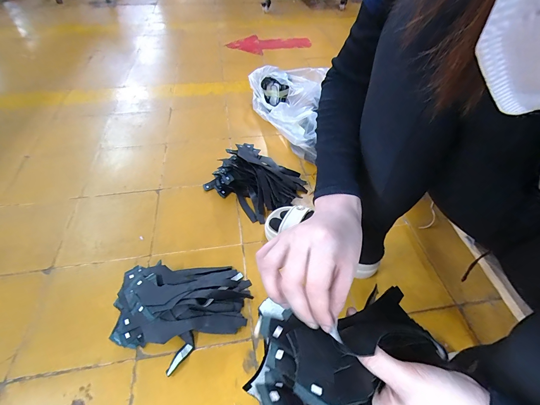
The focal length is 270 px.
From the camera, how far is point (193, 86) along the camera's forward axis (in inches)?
40.26

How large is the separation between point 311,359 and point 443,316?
1.399 feet

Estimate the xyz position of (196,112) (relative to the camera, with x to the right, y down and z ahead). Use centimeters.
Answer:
(-26.0, -31.8, 94.1)

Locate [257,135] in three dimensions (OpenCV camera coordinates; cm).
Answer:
(-4.0, -22.0, 87.6)

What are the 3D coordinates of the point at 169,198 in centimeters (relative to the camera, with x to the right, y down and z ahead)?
(-25.4, -1.0, 67.5)

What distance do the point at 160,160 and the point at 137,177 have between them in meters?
0.086

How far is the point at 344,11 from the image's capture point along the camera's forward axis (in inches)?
66.11

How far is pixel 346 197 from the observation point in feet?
0.958

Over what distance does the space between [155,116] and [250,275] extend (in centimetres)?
66.8

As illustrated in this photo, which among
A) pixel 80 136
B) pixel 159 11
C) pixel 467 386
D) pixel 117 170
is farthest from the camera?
pixel 159 11

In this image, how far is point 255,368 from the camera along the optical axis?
17.48 inches

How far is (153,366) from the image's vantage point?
17.37 inches

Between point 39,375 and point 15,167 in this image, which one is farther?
point 15,167

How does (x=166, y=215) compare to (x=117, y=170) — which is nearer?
(x=166, y=215)

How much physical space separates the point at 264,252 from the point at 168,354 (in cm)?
33.7

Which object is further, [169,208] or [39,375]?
[169,208]

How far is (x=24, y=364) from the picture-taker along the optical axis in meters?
0.439

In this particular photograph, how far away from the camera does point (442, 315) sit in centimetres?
50.9

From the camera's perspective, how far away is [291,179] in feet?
2.292

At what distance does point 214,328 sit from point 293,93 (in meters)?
0.718

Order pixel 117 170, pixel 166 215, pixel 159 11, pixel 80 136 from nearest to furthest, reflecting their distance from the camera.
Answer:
pixel 166 215 < pixel 117 170 < pixel 80 136 < pixel 159 11

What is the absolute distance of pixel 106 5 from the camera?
6.214 feet

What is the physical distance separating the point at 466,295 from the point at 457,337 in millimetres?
94
